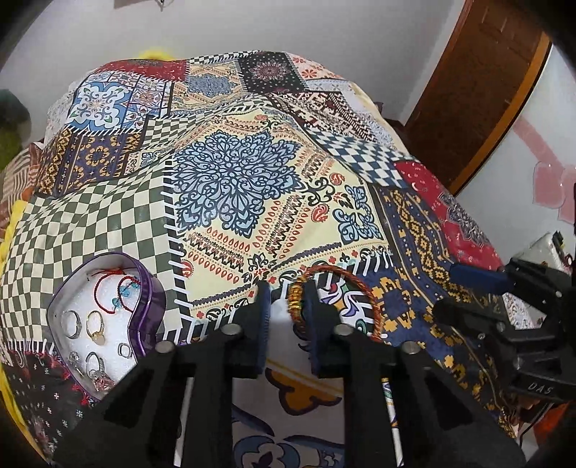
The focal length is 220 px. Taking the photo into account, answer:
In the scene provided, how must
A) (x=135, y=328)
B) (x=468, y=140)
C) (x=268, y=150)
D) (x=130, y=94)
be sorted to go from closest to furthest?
(x=135, y=328)
(x=268, y=150)
(x=130, y=94)
(x=468, y=140)

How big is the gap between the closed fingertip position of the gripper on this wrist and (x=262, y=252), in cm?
3.5

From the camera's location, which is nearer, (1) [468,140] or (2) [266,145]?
(2) [266,145]

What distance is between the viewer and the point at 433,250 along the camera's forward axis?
185 millimetres

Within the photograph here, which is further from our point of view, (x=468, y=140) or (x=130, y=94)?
(x=468, y=140)

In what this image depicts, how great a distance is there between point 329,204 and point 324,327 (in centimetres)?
9.7

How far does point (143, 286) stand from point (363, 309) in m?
0.133

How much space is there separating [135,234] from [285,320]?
0.438 ft

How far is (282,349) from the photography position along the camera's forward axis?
99 millimetres

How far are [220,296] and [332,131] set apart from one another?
0.299 metres

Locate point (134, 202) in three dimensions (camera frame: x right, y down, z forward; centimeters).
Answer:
(-13.0, -2.5, 15.3)

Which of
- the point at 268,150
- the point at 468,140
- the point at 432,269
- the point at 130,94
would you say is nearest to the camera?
the point at 432,269

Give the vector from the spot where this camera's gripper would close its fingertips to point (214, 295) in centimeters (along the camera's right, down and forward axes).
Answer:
(-5.0, 0.8, 0.8)

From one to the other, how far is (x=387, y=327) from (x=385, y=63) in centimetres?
180.4

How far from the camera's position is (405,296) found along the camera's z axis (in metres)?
0.140

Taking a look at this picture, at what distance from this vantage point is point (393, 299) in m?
0.134

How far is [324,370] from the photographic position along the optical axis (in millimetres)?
66

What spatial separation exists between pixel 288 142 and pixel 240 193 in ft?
0.240

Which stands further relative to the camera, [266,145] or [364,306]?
[266,145]

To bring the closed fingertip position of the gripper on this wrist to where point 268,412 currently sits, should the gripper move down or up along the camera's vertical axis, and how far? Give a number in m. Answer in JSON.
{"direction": "down", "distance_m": 0.051}

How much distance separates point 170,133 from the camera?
0.276 meters

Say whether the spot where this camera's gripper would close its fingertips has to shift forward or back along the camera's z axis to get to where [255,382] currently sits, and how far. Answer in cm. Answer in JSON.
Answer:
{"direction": "back", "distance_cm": 4.3}

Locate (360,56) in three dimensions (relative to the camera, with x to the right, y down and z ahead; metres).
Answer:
(0.492, -1.202, 1.099)

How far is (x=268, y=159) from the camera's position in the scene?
7.95 inches

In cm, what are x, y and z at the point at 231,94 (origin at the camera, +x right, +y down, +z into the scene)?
(-12.5, -30.1, 40.4)

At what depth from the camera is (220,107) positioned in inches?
13.00

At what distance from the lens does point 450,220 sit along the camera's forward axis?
22.0 cm
